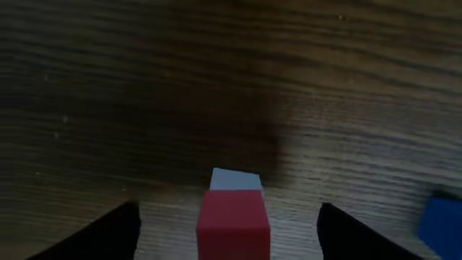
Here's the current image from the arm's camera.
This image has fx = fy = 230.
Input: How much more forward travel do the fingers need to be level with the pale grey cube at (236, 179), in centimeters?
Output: 2.7 cm
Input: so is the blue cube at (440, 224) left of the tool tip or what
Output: no
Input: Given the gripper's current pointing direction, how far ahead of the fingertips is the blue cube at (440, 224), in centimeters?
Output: 2.5 cm
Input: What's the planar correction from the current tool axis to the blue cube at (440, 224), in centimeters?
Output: right 11.2 cm and down 2.4 cm
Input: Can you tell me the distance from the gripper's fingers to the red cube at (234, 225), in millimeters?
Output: 17 mm
